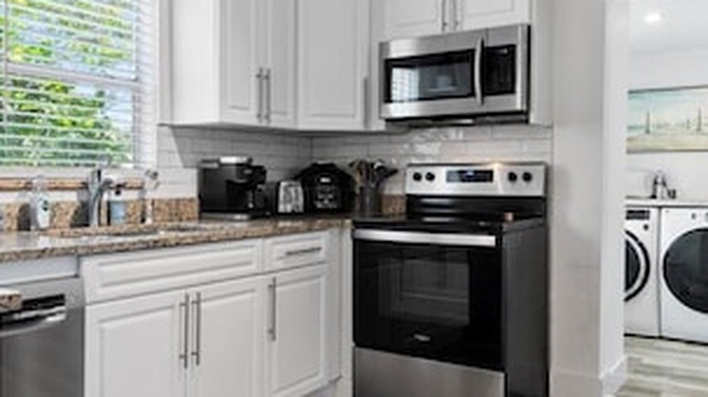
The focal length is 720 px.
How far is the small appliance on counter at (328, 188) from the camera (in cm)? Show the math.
Endpoints: (295, 178), (353, 178)
Real size ≈ 32.9 cm
Size in the image = 353 - 295 = 58 px
Depth = focal length · real size / size in the image = 720 · 32.9 / 58 = 408.4 cm
